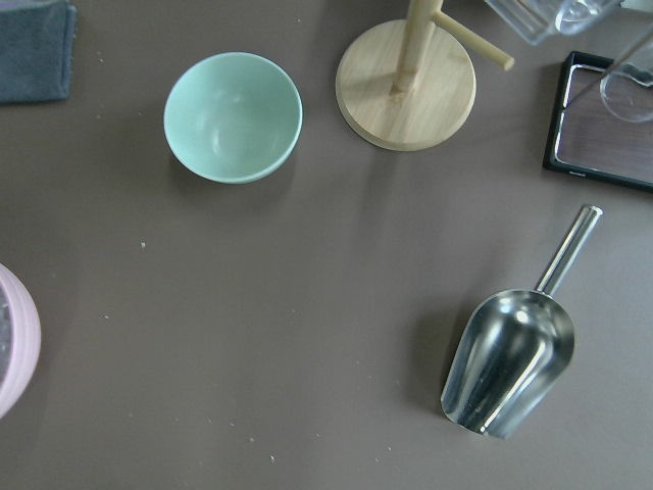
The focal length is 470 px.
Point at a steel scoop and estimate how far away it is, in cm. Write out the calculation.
Position in the image: (515, 346)
Edge pixels: (498, 294), (573, 349)
Span in the image = sqrt((573 - 498)^2 + (349 - 294)^2) = 93 px
True span ≈ 8.3 cm
Distance = focal length * true span / span in the image = 470 * 8.3 / 93 = 41.9 cm
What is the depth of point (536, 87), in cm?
52.1
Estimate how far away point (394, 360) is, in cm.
47.4
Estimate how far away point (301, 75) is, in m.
0.53
